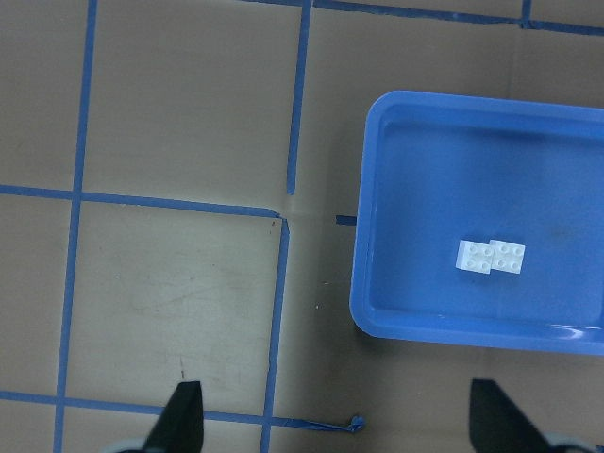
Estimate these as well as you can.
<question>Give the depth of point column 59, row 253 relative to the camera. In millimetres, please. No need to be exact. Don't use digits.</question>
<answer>five hundred six millimetres</answer>
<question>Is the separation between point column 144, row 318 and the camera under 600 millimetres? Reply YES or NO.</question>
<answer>YES</answer>
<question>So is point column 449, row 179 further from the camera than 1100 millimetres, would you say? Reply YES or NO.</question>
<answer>NO</answer>
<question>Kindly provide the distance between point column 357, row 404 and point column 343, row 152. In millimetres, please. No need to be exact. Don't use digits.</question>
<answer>two hundred ninety-two millimetres</answer>
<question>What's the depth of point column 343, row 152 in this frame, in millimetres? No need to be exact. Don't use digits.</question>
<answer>four hundred ninety-eight millimetres</answer>
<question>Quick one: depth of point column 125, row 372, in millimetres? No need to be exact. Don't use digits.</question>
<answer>five hundred ten millimetres</answer>
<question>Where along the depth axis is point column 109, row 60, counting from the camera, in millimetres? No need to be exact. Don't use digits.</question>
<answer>four hundred ninety-nine millimetres</answer>
